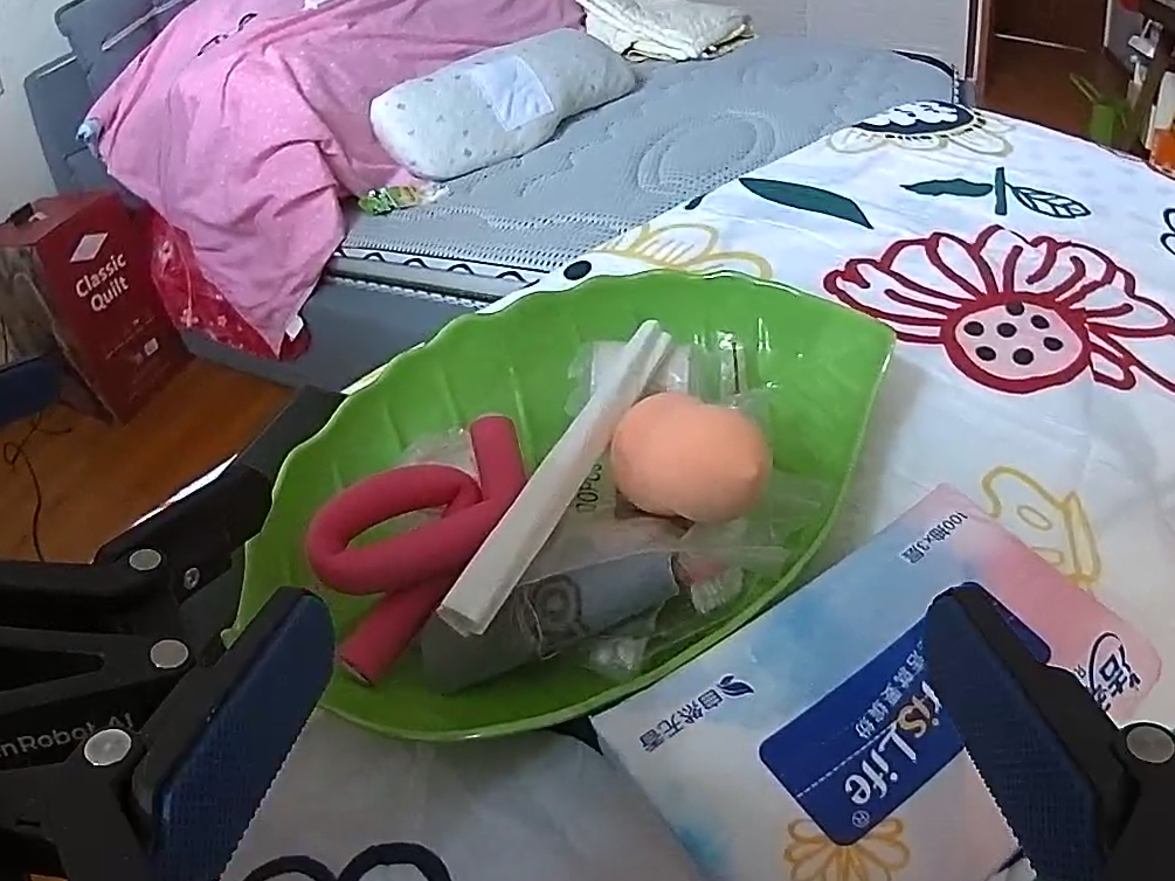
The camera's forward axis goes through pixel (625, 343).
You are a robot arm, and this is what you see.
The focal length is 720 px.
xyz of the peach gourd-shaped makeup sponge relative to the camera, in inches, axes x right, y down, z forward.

0.6, 0.8, 7.8

